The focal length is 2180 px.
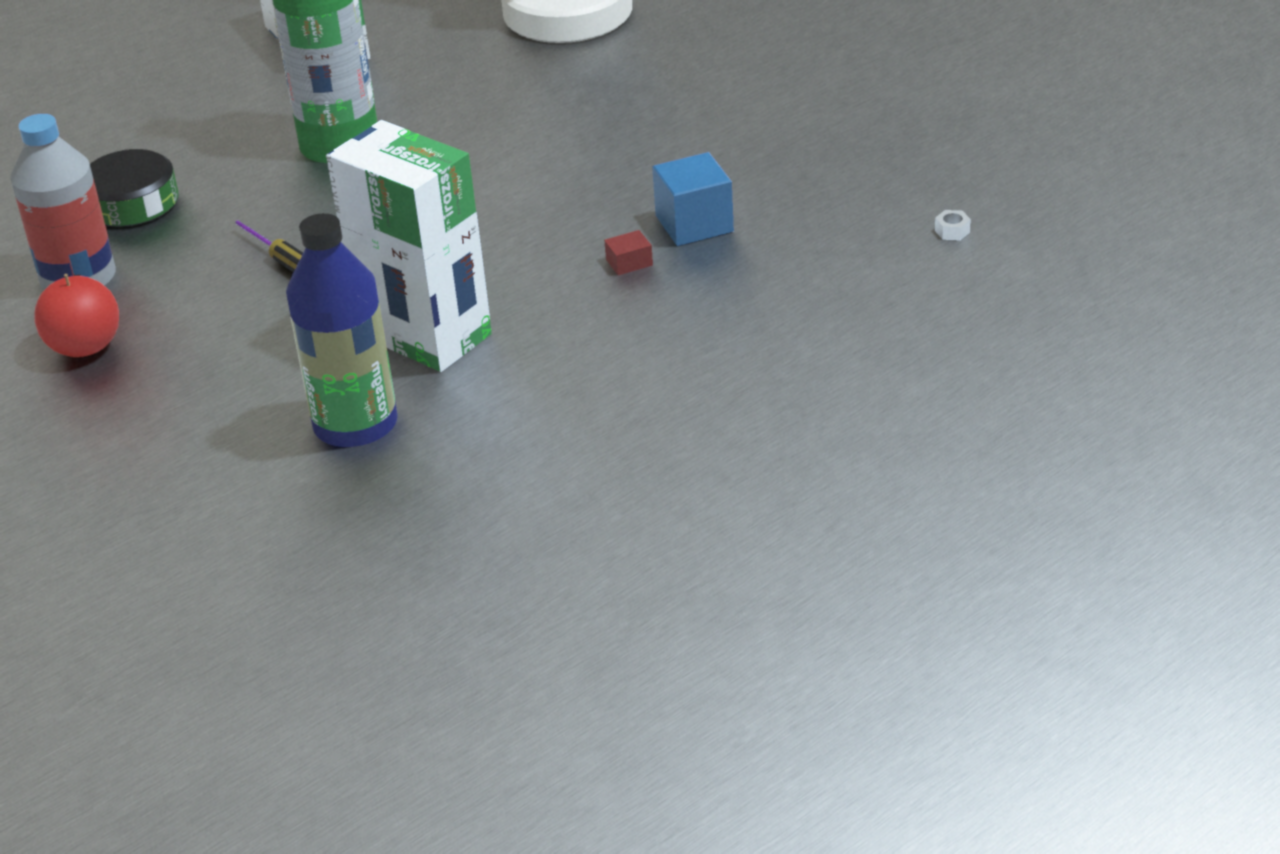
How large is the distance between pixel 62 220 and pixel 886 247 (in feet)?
2.27

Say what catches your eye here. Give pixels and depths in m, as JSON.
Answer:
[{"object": "bottle", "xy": [59, 206], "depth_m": 1.810}]

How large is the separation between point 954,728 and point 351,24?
89.6 cm

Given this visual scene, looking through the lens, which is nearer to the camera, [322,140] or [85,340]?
[85,340]

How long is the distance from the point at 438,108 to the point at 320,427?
0.51 metres

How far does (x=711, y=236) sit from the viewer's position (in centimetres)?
187.3

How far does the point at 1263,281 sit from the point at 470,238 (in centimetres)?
64.5

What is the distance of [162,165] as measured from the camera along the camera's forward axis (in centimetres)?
195.7

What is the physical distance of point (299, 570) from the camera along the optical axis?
1.57 meters

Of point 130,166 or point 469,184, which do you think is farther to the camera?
point 130,166

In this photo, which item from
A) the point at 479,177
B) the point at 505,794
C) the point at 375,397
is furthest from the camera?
the point at 479,177

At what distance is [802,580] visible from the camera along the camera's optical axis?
5.013 feet

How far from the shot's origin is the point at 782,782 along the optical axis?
4.533ft

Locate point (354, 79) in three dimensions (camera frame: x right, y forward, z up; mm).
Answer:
(-258, 1970, 314)

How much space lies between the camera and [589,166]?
1.98 meters

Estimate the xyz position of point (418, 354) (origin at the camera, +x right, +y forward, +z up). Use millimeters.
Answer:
(-178, 1752, 58)

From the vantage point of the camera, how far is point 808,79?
207.8 cm

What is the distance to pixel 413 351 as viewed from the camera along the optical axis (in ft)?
5.75
